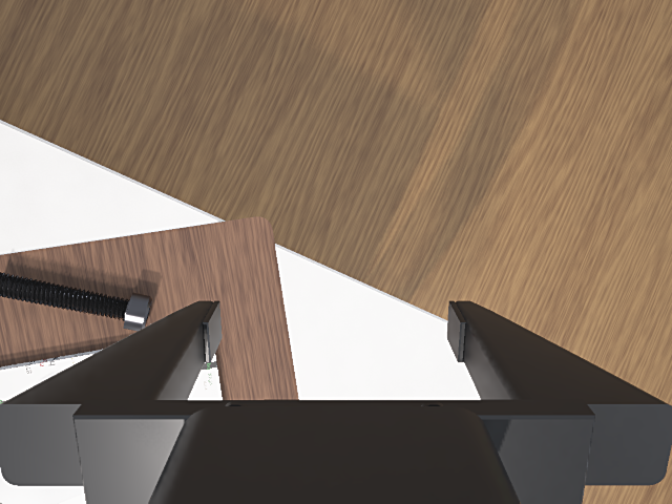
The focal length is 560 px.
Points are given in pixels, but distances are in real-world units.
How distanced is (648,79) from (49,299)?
4.804 ft

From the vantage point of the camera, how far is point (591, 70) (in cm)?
133.8

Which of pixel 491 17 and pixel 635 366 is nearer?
pixel 491 17

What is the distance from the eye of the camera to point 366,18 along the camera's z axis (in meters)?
1.20

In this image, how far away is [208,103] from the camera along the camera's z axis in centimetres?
113.2

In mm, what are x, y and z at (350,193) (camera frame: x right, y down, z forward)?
(31, -126, 1217)

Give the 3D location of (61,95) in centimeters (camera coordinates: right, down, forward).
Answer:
(-52.2, -29.8, 106.7)

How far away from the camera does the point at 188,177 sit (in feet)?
3.72

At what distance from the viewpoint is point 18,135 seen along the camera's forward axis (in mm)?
367

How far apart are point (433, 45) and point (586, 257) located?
2.066 feet

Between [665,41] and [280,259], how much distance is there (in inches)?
54.74

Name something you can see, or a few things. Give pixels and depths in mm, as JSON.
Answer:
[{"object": "bolt", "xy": [78, 299], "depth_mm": 365}]

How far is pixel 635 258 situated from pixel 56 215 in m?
1.39

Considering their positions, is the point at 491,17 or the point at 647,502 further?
the point at 647,502

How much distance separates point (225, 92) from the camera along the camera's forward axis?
1.14 m

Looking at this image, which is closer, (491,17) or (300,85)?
(300,85)

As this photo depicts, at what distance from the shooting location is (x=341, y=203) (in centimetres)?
121.4

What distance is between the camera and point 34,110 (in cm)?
105.7
